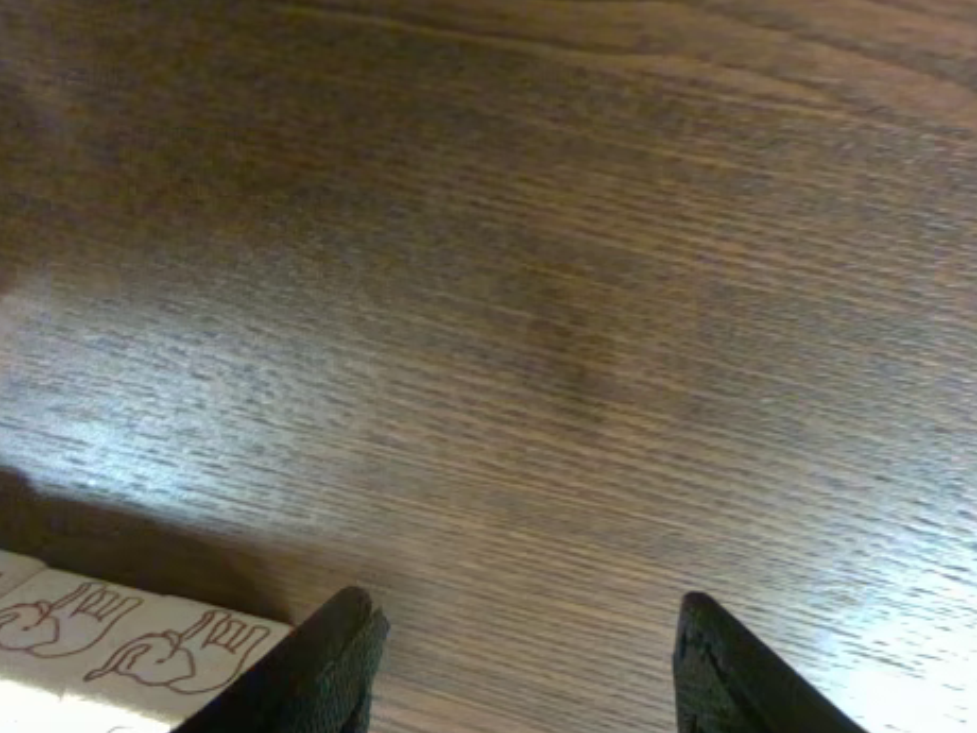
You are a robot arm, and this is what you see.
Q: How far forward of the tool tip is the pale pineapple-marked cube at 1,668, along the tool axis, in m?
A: 0.021 m
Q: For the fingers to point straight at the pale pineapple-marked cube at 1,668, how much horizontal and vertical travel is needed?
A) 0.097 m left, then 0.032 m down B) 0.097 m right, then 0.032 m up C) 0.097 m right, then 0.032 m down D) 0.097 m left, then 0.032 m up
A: A
